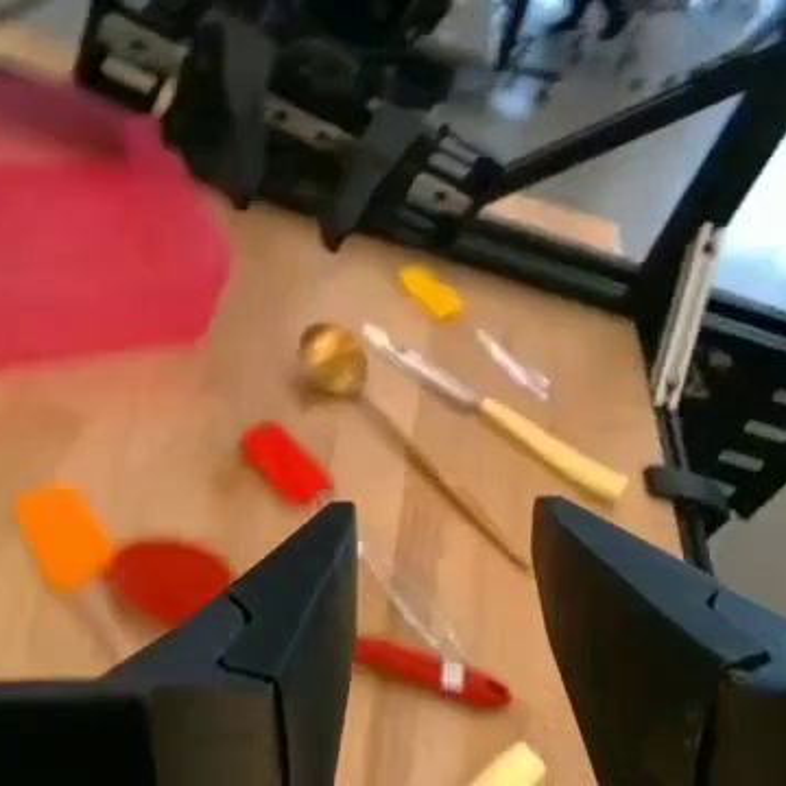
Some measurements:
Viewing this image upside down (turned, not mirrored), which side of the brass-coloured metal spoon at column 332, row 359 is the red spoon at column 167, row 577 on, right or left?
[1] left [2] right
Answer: 2
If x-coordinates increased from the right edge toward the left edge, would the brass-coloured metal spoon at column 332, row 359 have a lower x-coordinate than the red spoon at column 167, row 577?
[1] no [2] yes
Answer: 2
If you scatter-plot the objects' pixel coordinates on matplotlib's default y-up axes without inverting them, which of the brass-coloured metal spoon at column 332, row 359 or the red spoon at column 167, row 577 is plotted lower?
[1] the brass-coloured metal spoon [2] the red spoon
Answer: 1
